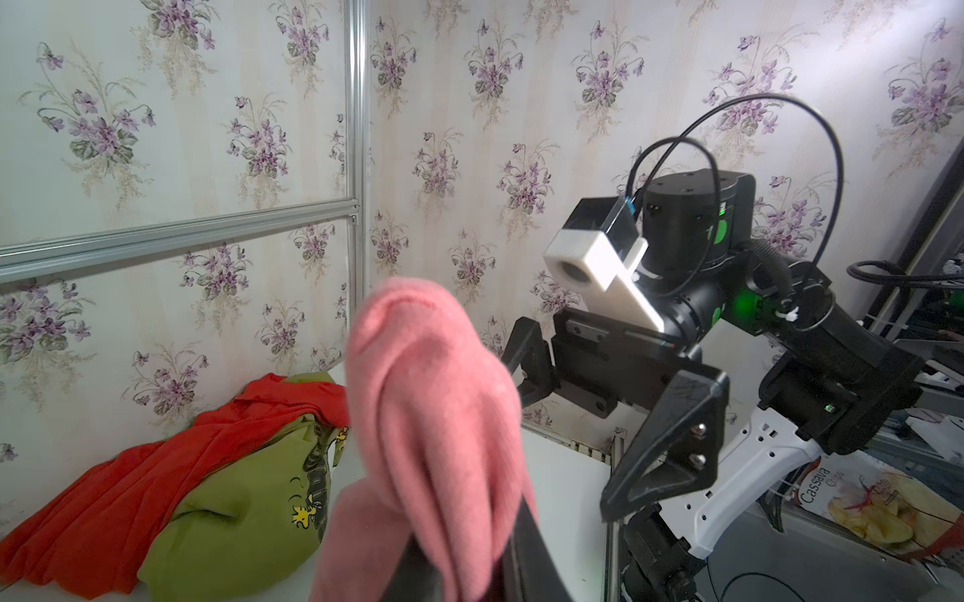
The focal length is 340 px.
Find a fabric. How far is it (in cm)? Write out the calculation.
Position in the image: (242, 532)
Edges: (217, 471), (287, 576)
Span in pixels = sqrt((287 - 217)^2 + (576 - 471)^2) = 126 px
Real span: about 16.5 cm
Depth = focal length * real span / span in pixels = 340 * 16.5 / 126 = 44.5 cm
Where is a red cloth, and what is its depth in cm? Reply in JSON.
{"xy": [82, 544], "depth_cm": 42.5}
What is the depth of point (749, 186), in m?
0.237
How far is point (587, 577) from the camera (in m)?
0.527
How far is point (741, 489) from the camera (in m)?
0.409
